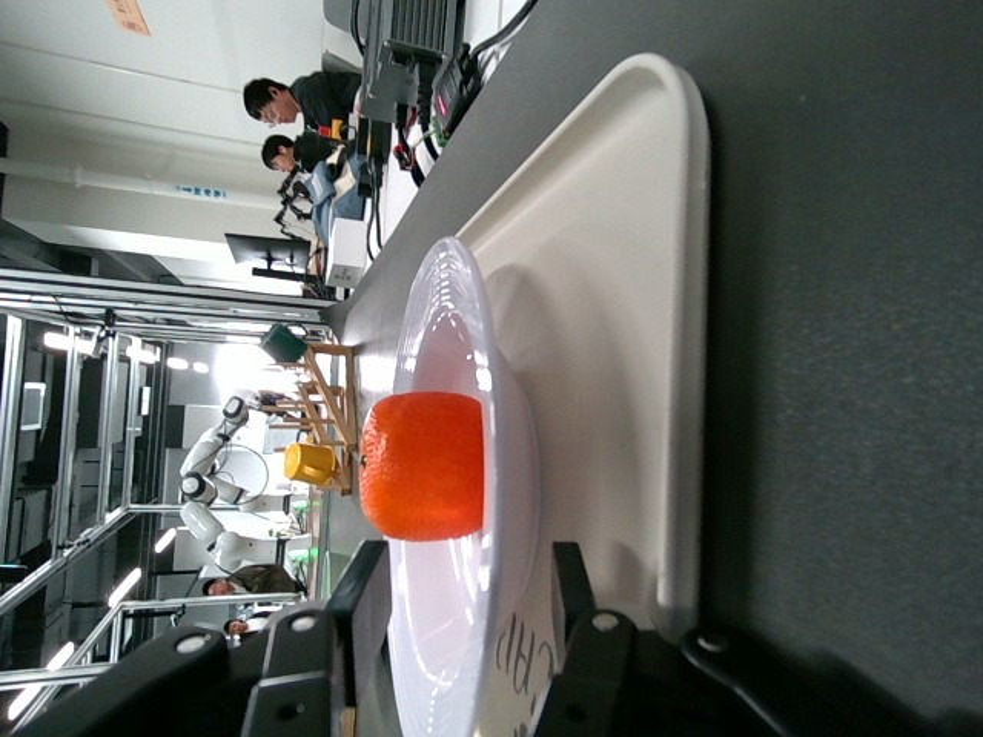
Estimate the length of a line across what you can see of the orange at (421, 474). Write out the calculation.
Actual size ≈ 6.1 cm
Opposite edges: (421, 392), (421, 539)
Size in the image = 539 − 392 = 147 px
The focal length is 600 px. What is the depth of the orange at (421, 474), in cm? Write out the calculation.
Depth = focal length × actual size / size in the image = 600 × 6.1 / 147 = 24.9 cm
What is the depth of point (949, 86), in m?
0.086
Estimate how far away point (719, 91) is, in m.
0.136
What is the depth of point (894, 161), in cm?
9.3
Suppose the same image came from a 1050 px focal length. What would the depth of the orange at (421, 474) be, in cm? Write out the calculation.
Depth = focal length × actual size / size in the image = 1050 × 6.1 / 147 = 43.6 cm
